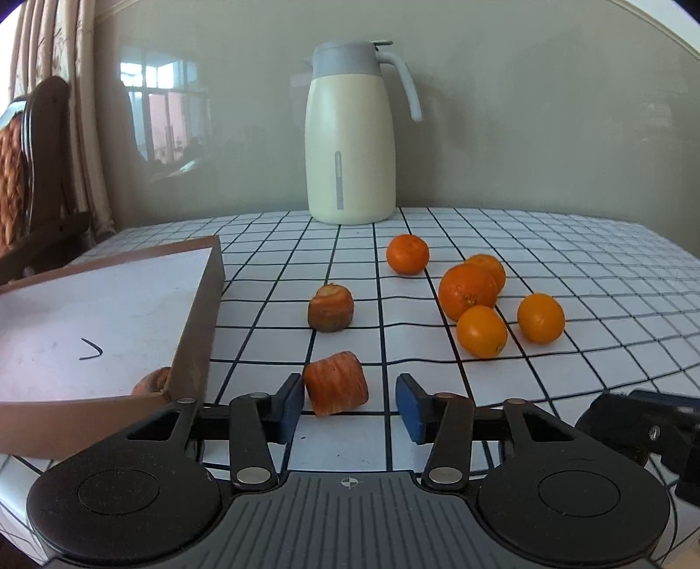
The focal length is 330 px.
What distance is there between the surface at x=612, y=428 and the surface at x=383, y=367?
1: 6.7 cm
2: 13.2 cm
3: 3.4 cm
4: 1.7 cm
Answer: 2: 13.2 cm
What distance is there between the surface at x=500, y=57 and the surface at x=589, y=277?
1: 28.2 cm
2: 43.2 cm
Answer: 2: 43.2 cm
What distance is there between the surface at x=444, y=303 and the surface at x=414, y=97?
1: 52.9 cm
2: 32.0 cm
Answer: 2: 32.0 cm
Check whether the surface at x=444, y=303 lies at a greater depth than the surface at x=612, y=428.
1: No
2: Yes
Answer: 2: Yes
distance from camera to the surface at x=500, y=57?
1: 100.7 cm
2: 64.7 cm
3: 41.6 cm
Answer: 3: 41.6 cm
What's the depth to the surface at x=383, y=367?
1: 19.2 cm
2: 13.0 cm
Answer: 1: 19.2 cm
